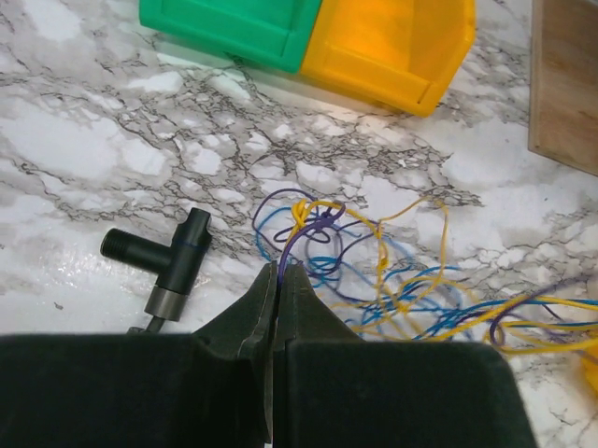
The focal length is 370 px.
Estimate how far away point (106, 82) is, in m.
0.272
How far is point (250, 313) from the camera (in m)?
0.093
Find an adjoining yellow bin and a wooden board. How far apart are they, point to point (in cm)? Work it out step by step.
Adjoining yellow bin: at (391, 51), depth ≈ 34.9 cm
Wooden board: at (563, 114), depth ≈ 38.6 cm
Difference in the image plane ≈ 20.0 cm
Depth difference = 38.6 − 34.9 = 3.7 cm
Straight-line distance = √(difference in the image plane² + depth difference²) = √(20.0² + 3.7²) = 20.3 cm
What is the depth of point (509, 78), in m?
0.392
